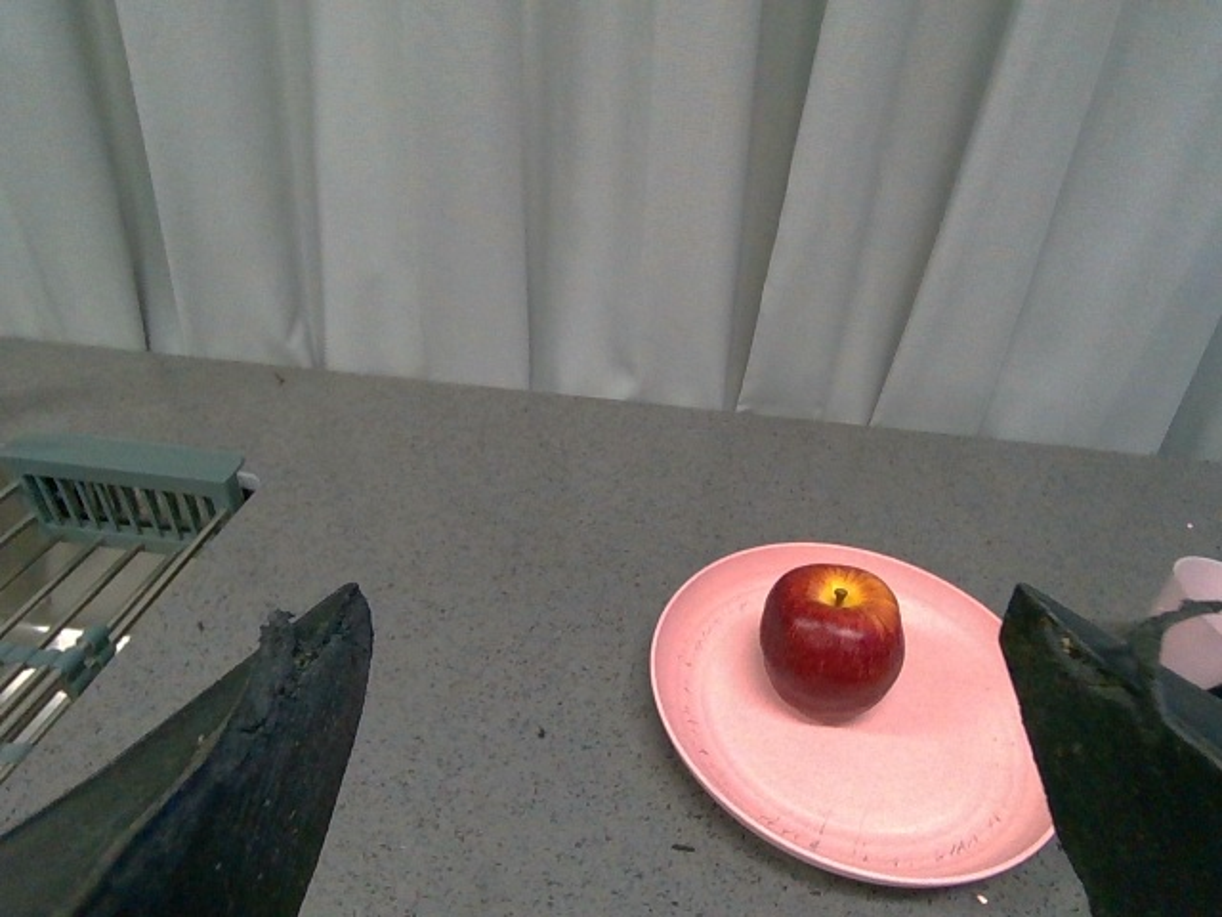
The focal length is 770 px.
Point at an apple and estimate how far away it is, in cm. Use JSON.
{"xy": [829, 625], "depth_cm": 39.3}
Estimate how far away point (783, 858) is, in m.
0.361
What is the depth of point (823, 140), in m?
0.597
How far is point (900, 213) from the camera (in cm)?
63.7
